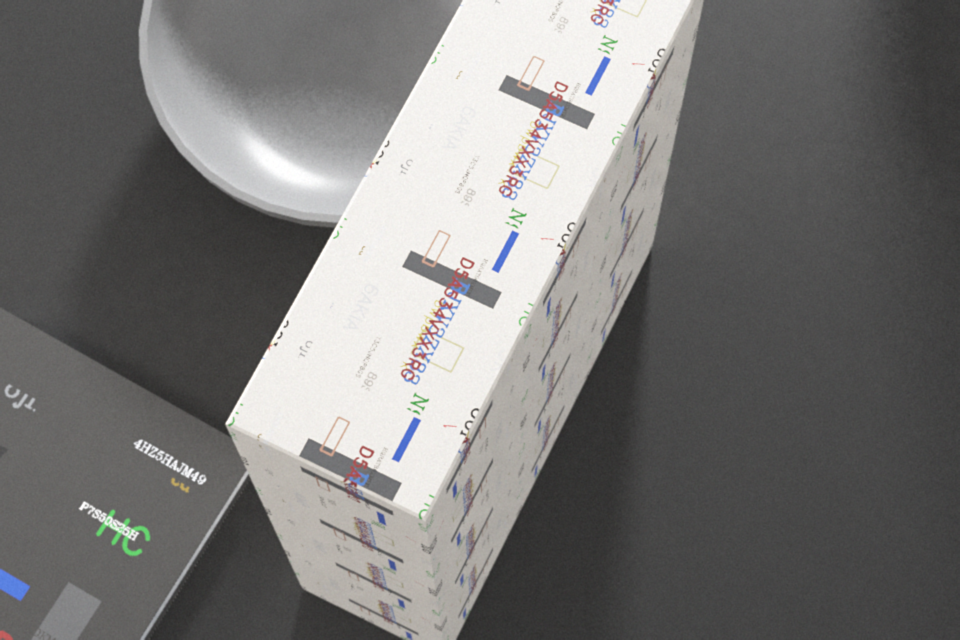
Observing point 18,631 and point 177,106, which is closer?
point 18,631

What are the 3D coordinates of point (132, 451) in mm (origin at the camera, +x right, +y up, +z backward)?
(-125, -47, -687)

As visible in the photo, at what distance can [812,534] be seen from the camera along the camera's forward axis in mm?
688

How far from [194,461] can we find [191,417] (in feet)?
0.054

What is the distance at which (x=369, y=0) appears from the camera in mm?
758

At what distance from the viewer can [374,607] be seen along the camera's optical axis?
64.3 cm

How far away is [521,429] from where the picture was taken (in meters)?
0.586

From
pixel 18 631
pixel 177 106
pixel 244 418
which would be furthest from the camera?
pixel 177 106

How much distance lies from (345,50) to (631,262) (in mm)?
154

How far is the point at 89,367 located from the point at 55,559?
0.072 metres

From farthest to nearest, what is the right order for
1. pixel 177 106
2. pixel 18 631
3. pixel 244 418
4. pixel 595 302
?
pixel 177 106, pixel 18 631, pixel 595 302, pixel 244 418

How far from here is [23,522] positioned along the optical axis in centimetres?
67.9

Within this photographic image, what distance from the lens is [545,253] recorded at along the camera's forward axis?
0.502 meters

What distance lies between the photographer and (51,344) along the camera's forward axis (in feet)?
2.301

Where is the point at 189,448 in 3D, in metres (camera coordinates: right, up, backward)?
(-0.105, -0.046, -0.688)

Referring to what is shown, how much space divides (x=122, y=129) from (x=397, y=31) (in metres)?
0.114

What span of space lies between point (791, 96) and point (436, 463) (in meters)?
0.320

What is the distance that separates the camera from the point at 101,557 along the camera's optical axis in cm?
67.5

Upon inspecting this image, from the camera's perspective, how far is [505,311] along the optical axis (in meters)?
0.497

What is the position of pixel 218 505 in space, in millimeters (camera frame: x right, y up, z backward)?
(-93, -66, -681)

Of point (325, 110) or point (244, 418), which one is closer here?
point (244, 418)

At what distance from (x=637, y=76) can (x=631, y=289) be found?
0.686ft

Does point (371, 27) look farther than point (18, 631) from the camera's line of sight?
Yes
